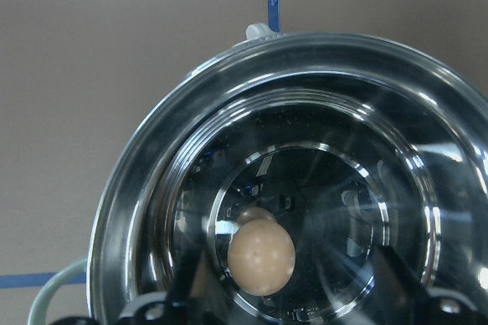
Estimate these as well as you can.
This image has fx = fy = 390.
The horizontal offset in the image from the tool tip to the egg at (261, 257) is 1.0 centimetres left.
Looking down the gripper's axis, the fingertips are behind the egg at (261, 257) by 6.9 centimetres.
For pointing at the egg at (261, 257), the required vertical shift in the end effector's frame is down.
